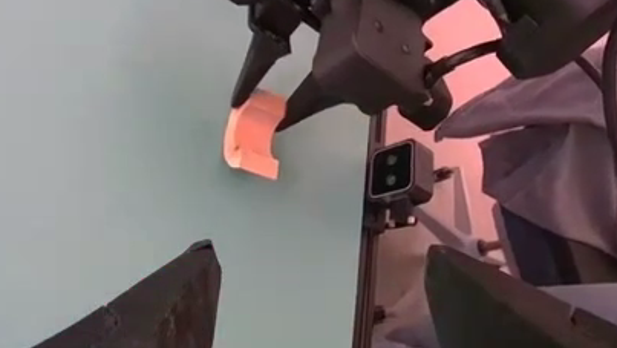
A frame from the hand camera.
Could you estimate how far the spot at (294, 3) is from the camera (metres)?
0.278 meters

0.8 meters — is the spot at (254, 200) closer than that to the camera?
Yep

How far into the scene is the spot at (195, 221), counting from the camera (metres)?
0.315 meters

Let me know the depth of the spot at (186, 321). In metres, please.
0.080 meters

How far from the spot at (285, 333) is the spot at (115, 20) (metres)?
0.236 meters

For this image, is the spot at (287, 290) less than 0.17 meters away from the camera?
Nope

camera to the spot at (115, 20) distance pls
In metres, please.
0.318 meters

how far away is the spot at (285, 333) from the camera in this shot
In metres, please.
0.333 meters

